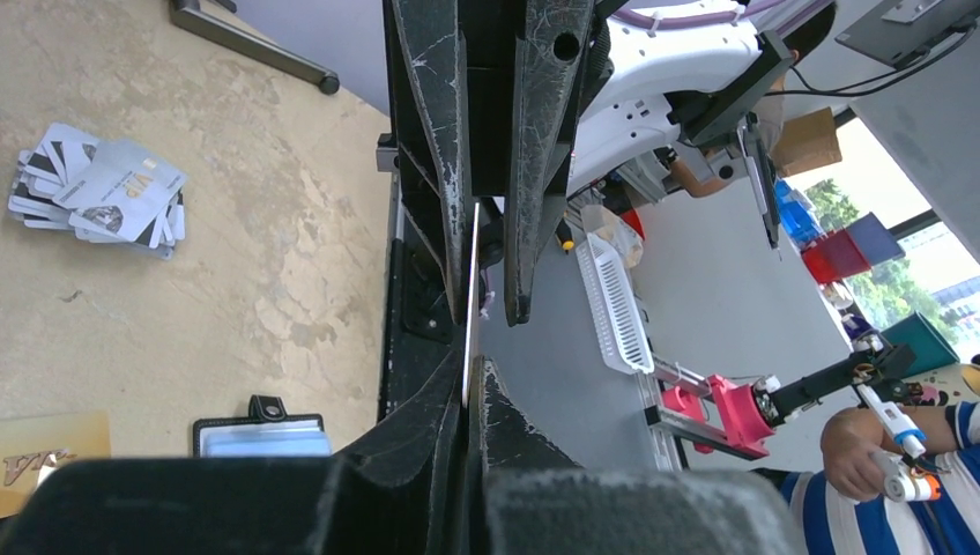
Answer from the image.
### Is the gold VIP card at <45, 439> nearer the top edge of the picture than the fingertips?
no

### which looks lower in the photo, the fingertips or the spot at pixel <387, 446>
the spot at pixel <387, 446>

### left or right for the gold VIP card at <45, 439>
left

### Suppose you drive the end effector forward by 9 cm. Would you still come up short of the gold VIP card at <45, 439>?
no

